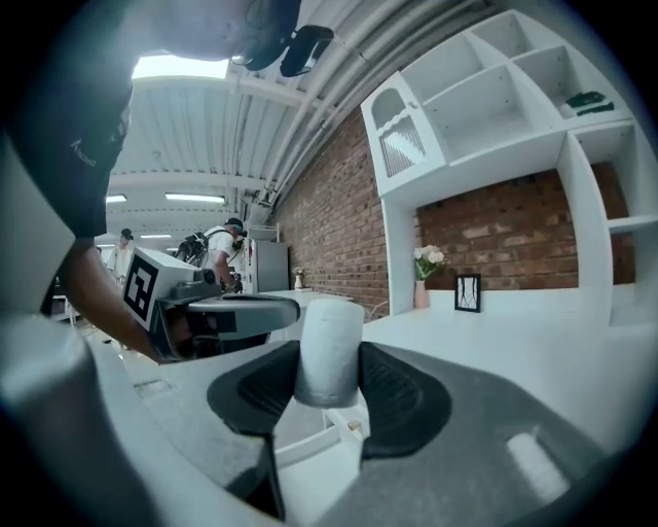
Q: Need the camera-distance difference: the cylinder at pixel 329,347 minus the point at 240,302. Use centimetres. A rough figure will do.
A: About -5 centimetres
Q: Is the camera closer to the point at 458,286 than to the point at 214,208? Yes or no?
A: Yes
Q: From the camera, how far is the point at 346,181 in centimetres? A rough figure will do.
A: About 138 centimetres
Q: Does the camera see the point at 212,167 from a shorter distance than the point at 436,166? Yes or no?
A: No
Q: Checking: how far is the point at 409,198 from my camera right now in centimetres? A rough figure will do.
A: About 66 centimetres
